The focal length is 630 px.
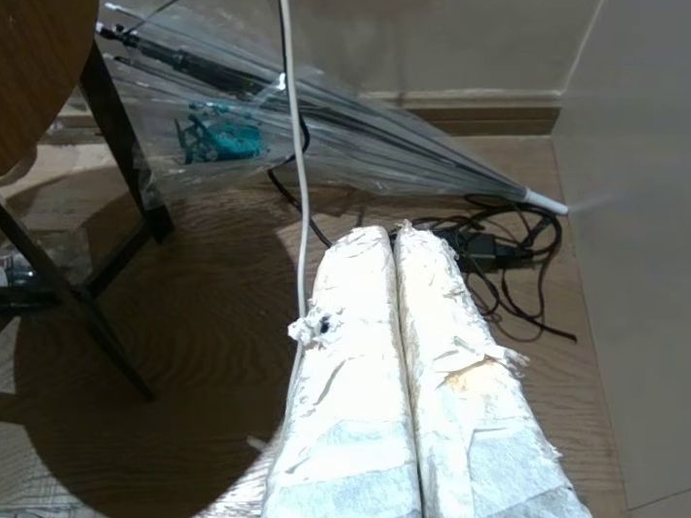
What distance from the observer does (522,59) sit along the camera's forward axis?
761mm

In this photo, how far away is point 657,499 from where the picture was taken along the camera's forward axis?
22.32 inches

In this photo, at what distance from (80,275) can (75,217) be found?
9.3 cm

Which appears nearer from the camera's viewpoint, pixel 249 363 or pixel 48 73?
pixel 48 73

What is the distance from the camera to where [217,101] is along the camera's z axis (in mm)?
718

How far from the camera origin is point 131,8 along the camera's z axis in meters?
0.706

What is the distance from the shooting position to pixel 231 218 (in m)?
0.810

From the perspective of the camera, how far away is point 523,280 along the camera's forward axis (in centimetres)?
74.5

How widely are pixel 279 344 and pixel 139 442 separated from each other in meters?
0.190

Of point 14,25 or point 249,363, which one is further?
point 249,363

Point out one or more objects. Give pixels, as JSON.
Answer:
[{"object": "clear folded umbrella", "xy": [316, 128]}]

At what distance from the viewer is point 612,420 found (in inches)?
26.11

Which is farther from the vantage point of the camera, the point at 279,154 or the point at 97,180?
the point at 97,180

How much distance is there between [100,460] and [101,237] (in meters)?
0.285

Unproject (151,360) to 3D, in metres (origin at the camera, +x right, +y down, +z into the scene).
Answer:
(-0.227, 0.119, 0.724)

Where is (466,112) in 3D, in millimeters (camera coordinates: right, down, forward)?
(157, -191, 829)

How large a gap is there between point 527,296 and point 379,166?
234 mm

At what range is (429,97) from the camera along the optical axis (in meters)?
0.819
